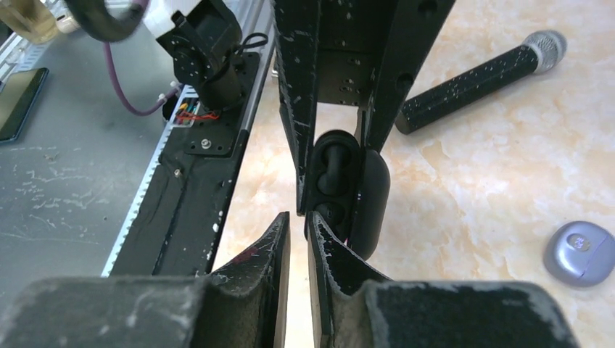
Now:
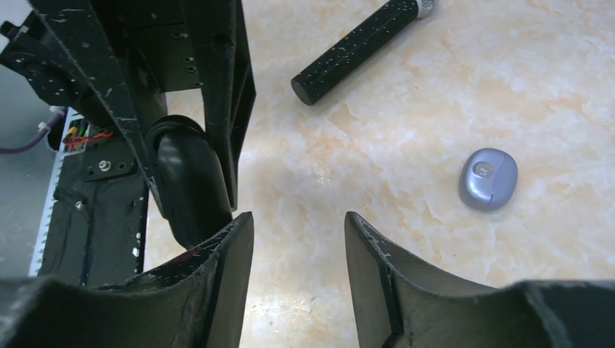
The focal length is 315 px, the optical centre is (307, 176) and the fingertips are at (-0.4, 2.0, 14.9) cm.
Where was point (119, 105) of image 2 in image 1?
[301, 111]
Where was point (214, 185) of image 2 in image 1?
[355, 199]
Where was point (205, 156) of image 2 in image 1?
[357, 172]
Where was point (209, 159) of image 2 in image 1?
[359, 175]
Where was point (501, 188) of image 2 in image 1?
[597, 266]
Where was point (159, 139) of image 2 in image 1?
[327, 149]
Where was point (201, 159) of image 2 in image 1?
[353, 174]
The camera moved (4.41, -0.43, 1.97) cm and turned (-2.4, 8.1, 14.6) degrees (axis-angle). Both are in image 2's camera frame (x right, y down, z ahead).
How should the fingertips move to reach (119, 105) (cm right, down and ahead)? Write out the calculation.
Same point in image 1: (301, 111)
Lens distortion: small
With the camera's turn undone = (301, 111) rotated by (2.4, -8.1, -14.6) degrees = (238, 106)
Disparity in x = 238 - 119 = 119 px
Pixels from centre = 238 - 307 = -69 px
Depth = (focal length · move right - pixels from centre · move ahead) / disparity = (315 · 4.41 - (-69) · 1.97) / 119 = (1389.15 - (-135.93)) / 119 = 1525.08 / 119 = 12.8 cm
Right of the camera = (x - centre x) · depth / focal length = (119 - 307) · 12.8 / 315 = -7.6 cm
Down from the camera = (y - centre y) · depth / focal length = (105 - 176) · 12.8 / 315 = -2.9 cm
Offset = (right, down, depth) - fingertips = (-7.6, -2.9, 12.8) - (-0.4, 2.0, 14.9) = (-7.2, -4.9, -2.1) cm
If I closed now, would that point be between the fingertips? no
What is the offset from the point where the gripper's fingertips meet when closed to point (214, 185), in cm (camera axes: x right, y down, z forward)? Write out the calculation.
Same point in image 1: (355, 199)
Lens distortion: small
With the camera's turn undone = (355, 199) rotated by (2.4, -8.1, -14.6) degrees = (313, 179)
Disparity in x = 313 - 214 = 99 px
Pixels from centre = 313 - 307 = 6 px
Depth = (focal length · move right - pixels from centre · move ahead) / disparity = (315 · 4.41 - 6 · 1.97) / 99 = (1389.15 - 11.82) / 99 = 1377.33 / 99 = 13.9 cm
Right of the camera = (x - centre x) · depth / focal length = (214 - 307) · 13.9 / 315 = -4.1 cm
Down from the camera = (y - centre y) · depth / focal length = (185 - 176) · 13.9 / 315 = 0.4 cm
Offset = (right, down, depth) - fingertips = (-4.1, 0.4, 13.9) - (-0.4, 2.0, 14.9) = (-3.7, -1.6, -1.0) cm
If I closed now, would that point be between the fingertips? maybe
